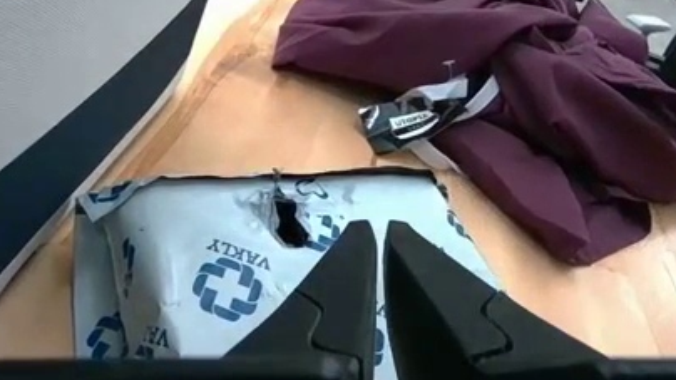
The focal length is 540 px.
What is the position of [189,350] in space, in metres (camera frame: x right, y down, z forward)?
(-0.047, 0.050, 0.173)

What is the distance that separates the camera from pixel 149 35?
0.218 m

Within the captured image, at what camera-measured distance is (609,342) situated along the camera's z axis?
30.7cm

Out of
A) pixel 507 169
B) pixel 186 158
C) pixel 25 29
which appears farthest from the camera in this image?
pixel 507 169

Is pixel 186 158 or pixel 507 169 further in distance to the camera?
pixel 507 169

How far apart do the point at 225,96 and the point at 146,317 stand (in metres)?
0.227

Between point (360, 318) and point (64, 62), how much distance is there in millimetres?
122

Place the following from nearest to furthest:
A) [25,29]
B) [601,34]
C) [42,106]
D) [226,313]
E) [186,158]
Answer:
[25,29] < [42,106] < [226,313] < [186,158] < [601,34]

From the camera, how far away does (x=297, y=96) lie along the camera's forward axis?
1.348 feet

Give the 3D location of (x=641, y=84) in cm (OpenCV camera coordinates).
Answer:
(22.7, -7.9, 40.1)

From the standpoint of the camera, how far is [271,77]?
422 millimetres

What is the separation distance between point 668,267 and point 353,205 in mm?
268

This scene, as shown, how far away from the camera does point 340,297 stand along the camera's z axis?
0.073 metres

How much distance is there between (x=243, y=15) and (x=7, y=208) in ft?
1.223

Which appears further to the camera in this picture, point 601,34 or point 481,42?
point 601,34

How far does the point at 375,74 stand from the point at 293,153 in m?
0.110

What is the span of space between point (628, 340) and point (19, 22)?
330 mm

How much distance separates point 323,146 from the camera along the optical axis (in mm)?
369

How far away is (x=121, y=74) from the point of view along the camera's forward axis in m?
0.204

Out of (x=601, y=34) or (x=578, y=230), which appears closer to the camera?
(x=578, y=230)

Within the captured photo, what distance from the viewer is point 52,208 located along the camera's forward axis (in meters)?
0.215

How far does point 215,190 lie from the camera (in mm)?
224

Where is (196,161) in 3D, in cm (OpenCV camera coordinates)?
(-8.3, -1.7, 31.7)
